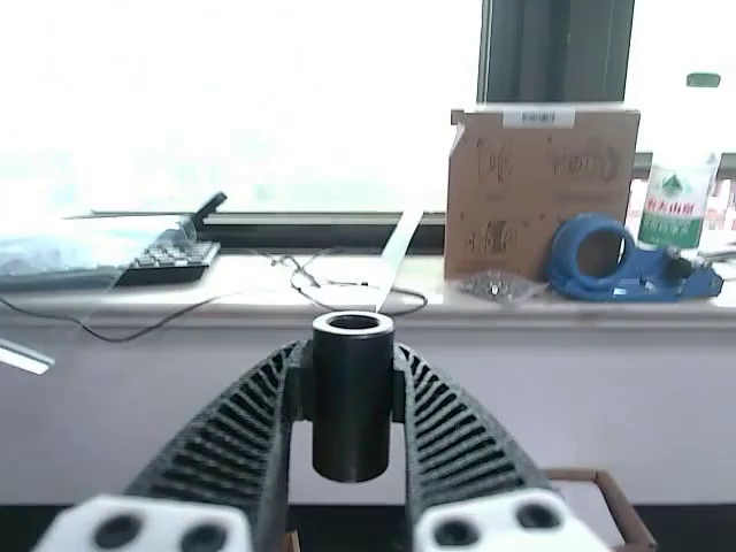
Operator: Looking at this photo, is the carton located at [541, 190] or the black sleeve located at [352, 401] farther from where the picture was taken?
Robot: Between the carton located at [541, 190] and the black sleeve located at [352, 401], the object deeper in the scene is the carton.
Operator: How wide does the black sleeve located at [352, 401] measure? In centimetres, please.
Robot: The black sleeve located at [352, 401] is approximately 1.9 cm in width.
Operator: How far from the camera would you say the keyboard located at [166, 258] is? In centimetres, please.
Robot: The keyboard located at [166, 258] has a depth from the camera of 54.4 cm.
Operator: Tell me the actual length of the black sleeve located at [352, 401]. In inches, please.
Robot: The length of the black sleeve located at [352, 401] is about 1.6 in.
